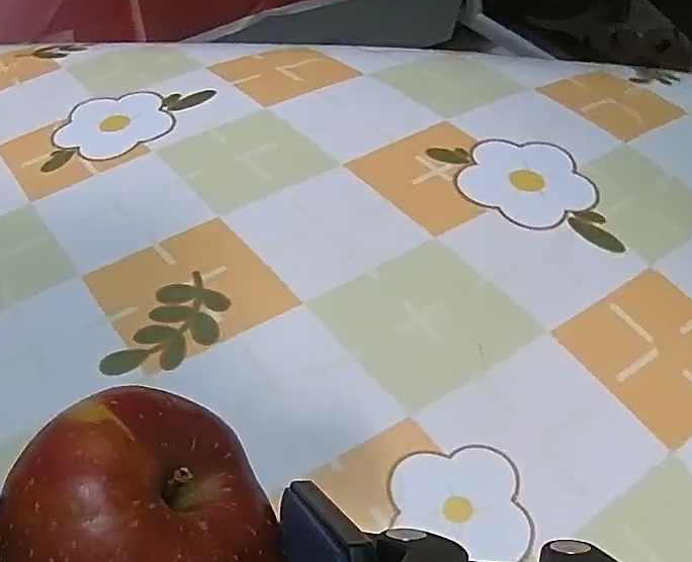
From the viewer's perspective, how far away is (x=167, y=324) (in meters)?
0.240

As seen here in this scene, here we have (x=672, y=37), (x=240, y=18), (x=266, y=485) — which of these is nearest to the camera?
(x=266, y=485)

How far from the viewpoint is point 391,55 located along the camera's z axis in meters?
0.372

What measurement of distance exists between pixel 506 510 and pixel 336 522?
0.299 feet

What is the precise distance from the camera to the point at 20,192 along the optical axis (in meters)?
0.295

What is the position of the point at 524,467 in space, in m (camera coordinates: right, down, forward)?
(0.051, 0.050, 0.202)

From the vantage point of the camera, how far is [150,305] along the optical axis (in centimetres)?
24.7

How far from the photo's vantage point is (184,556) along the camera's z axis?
0.113 meters

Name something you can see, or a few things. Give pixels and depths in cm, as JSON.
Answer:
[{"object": "tablecloth", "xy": [474, 276], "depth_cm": 25.4}]

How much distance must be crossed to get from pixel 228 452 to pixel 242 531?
0.015 m

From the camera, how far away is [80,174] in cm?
30.1

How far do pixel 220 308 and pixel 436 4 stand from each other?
109.8cm

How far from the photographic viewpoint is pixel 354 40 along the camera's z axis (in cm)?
115.6

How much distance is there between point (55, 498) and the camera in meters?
0.111

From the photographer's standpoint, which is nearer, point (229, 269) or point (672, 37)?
point (229, 269)

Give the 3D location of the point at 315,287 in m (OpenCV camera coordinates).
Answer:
(-0.010, 0.002, 0.252)

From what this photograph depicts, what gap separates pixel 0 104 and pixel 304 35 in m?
0.802
